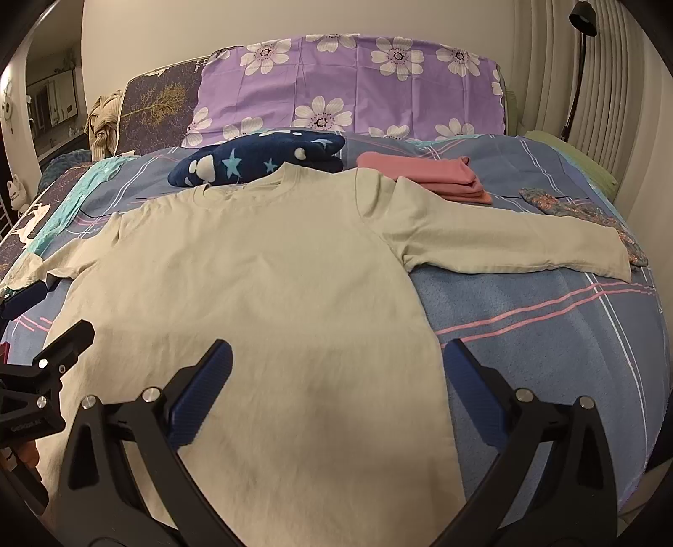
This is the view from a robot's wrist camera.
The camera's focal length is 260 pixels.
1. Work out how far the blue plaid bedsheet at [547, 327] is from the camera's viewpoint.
~18.3 centimetres
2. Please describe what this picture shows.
A beige long-sleeved shirt is spread out on a bed with a blue striped cover, with folded fabrics behind it and black gripper jaws in the foreground.
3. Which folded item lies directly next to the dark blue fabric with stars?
The folded pink fabric lies next to the dark blue fabric with stars.
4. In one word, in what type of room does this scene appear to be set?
Bedroom
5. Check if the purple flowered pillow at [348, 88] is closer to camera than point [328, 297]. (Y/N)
N
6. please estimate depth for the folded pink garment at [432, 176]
~34.0 centimetres
